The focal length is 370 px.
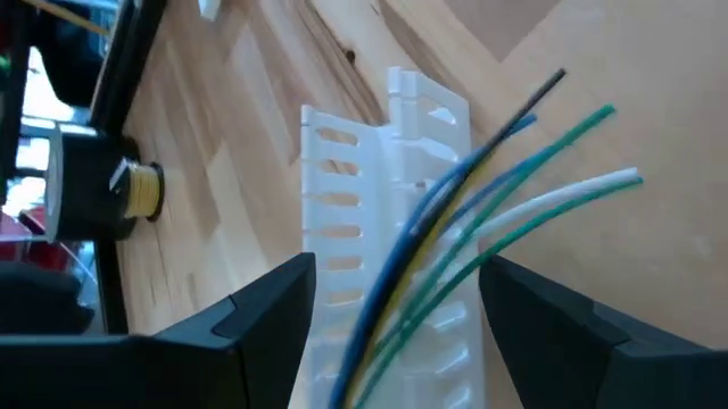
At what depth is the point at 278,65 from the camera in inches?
9.90

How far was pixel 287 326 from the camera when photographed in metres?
0.078

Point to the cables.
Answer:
(502, 192)

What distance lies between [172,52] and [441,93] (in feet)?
1.200

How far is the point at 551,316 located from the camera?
2.85 inches

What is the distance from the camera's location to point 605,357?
5.9cm

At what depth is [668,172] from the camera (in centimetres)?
10.8

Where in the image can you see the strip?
[364, 194]

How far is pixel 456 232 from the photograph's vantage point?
0.438ft

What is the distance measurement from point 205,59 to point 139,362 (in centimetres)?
35.6

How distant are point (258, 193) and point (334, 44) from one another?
112mm

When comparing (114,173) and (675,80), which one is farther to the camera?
(114,173)

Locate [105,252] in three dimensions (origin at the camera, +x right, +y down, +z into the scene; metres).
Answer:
(-0.360, 0.062, 0.501)

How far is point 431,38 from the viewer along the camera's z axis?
16.7cm

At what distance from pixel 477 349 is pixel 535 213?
0.180 feet

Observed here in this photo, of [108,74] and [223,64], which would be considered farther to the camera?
[108,74]

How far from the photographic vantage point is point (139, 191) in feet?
1.215

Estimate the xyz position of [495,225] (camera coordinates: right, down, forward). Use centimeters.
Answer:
(4.9, 0.7, 14.2)
